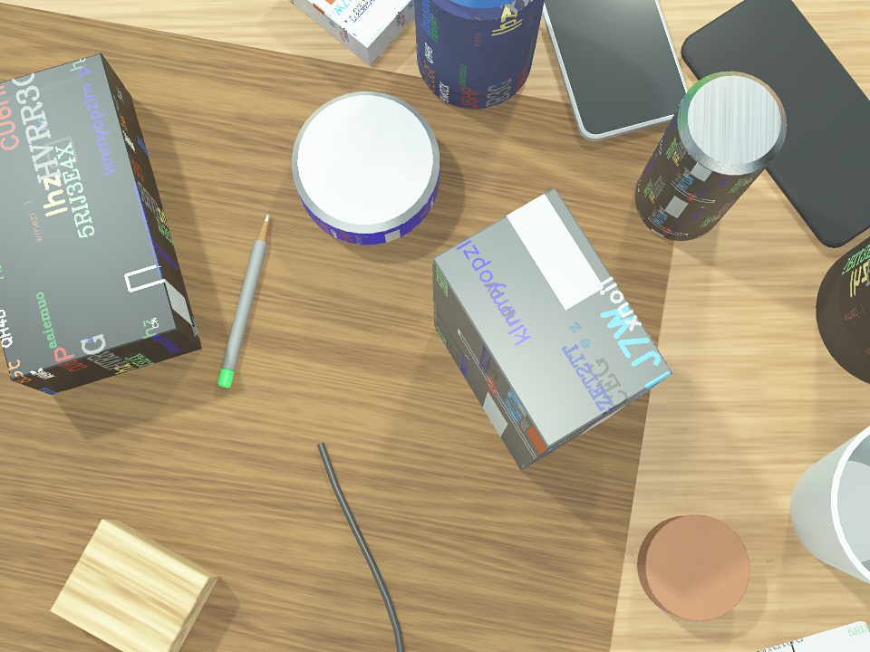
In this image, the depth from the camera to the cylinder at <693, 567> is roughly 0.624 m.
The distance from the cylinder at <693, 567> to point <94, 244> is 0.366 m.
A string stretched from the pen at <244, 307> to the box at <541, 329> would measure 0.231 m.
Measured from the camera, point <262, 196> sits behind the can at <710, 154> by 0.137 m.
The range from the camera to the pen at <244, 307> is 0.670 m.
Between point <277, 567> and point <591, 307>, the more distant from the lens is point <277, 567>.
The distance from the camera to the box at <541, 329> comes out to 0.502 m.
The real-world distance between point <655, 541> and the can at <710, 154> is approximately 0.213 m.
